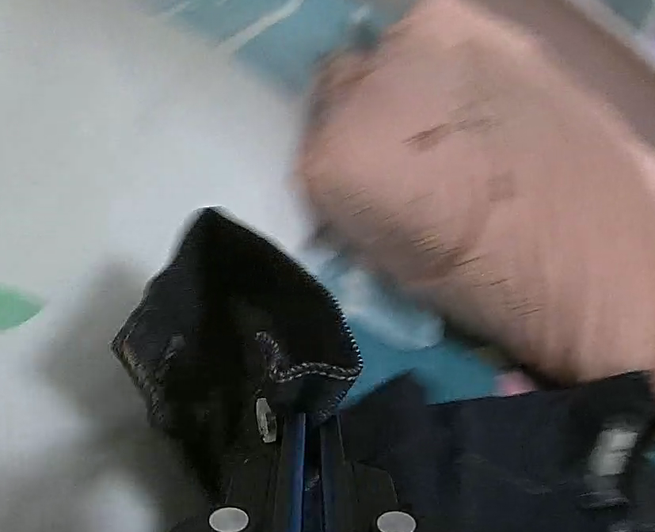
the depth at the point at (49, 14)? 0.32 meters or so.
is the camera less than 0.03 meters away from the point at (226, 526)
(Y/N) N
